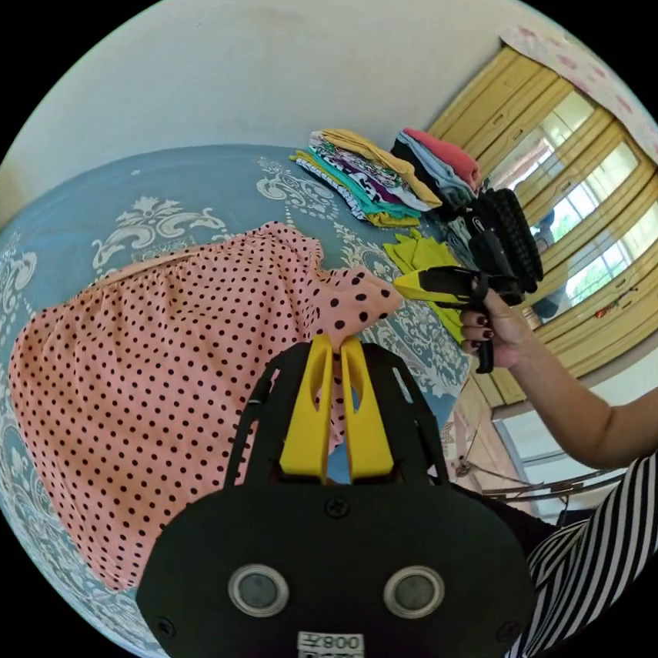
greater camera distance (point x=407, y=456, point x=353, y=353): Point x=353, y=353.
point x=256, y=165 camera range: 0.49 metres.
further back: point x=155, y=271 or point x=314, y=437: Point x=155, y=271.
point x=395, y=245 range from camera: 0.51 metres.
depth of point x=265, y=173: 0.48 metres.
